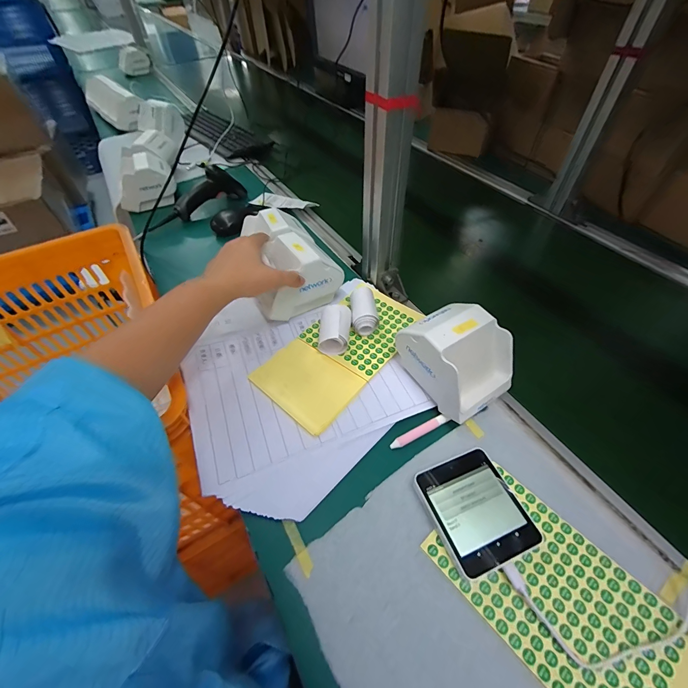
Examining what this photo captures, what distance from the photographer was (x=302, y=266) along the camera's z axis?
1.434ft

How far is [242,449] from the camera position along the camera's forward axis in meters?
0.377

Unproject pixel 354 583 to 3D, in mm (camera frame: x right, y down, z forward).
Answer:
(9, 215, 300)

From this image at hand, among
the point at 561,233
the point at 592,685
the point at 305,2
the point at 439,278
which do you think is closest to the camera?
the point at 592,685

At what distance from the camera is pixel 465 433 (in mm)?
385

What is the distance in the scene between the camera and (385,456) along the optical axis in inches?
14.63

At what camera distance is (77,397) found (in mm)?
256

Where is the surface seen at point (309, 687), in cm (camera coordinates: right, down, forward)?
(-2.7, 26.8, 26.2)

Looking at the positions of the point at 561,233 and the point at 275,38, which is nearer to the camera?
the point at 561,233

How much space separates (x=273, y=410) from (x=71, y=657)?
265mm

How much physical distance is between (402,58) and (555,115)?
607 mm

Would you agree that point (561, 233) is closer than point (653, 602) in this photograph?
No

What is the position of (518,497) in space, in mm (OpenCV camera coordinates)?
(176, 156, 340)

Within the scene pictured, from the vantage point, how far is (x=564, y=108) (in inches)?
27.80

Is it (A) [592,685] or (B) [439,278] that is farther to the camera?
(B) [439,278]

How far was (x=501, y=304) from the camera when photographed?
83.5cm

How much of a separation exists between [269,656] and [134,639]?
0.230 metres

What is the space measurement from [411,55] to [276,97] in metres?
1.588

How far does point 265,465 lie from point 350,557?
0.125 m

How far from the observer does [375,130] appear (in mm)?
380

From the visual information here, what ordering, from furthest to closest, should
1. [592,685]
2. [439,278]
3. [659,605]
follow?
[439,278] > [659,605] > [592,685]

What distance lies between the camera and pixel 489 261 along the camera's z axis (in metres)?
0.831

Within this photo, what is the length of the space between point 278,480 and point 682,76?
789mm
